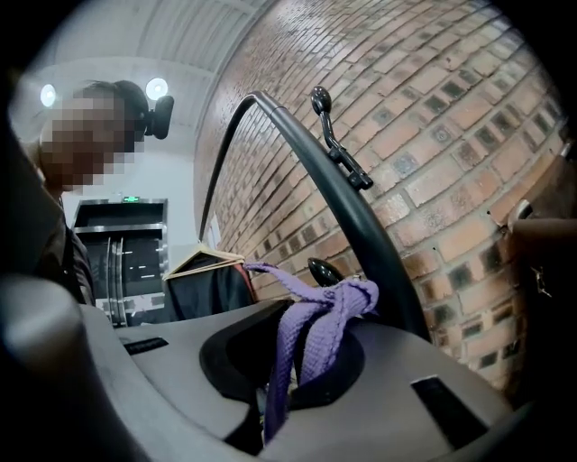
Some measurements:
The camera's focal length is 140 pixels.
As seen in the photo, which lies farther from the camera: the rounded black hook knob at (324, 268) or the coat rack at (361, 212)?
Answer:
the rounded black hook knob
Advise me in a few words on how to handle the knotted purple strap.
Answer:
Hold it gently and avoid snagging.
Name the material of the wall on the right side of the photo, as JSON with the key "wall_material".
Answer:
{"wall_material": "brick"}
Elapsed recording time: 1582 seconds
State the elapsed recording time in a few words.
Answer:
1582 seconds
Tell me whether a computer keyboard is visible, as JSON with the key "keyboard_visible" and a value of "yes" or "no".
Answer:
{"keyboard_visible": "no"}
